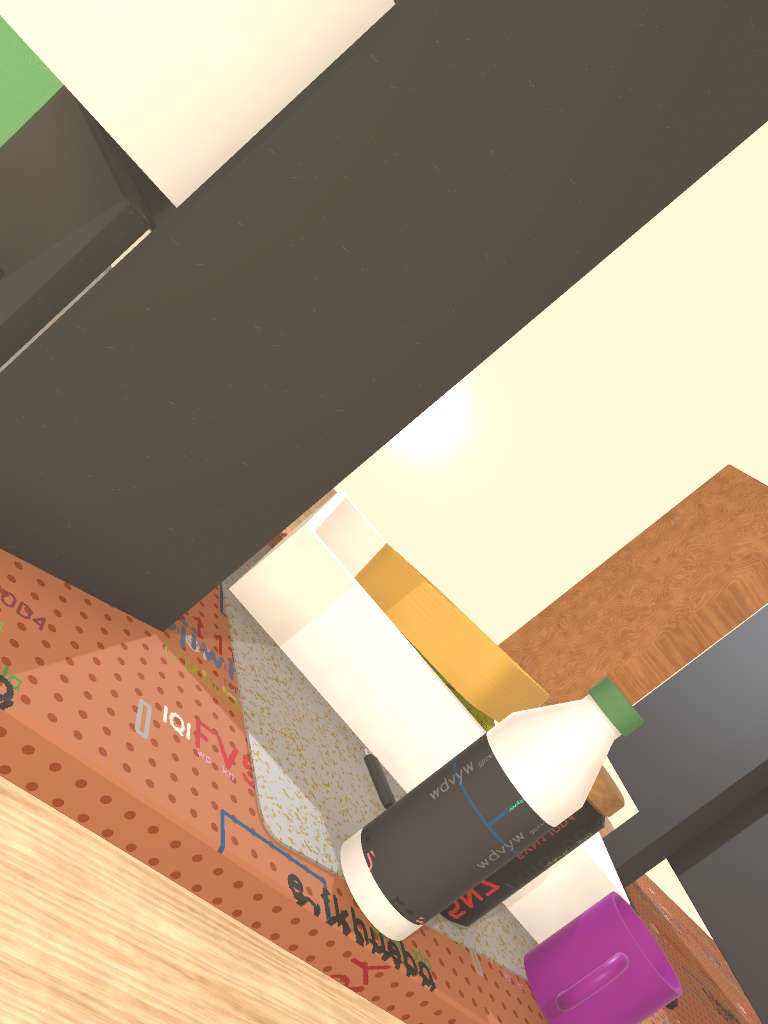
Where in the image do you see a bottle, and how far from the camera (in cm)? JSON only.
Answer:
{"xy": [482, 809], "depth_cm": 38.6}

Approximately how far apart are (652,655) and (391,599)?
2105 mm

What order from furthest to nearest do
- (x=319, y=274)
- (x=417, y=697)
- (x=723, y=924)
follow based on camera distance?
1. (x=723, y=924)
2. (x=417, y=697)
3. (x=319, y=274)

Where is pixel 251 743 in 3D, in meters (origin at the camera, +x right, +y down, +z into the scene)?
(-0.074, 0.130, 0.421)

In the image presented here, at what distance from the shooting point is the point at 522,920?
578 millimetres

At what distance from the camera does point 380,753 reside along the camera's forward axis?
22.26 inches

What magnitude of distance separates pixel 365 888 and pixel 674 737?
708 millimetres

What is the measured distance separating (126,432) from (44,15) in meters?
0.16

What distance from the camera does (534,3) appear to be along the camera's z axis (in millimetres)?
299

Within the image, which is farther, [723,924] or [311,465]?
[723,924]

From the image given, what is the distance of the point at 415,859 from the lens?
1.283 ft

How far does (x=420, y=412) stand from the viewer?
15.95 inches

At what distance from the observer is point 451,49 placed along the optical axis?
297mm

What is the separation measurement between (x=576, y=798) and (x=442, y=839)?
72 mm

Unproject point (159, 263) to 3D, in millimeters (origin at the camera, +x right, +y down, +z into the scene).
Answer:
(-90, -100, 302)

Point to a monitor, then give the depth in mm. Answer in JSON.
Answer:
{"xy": [710, 801], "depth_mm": 811}

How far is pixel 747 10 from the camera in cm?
33.8

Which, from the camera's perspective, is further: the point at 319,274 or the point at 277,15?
the point at 319,274

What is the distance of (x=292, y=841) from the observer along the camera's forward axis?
1.264ft
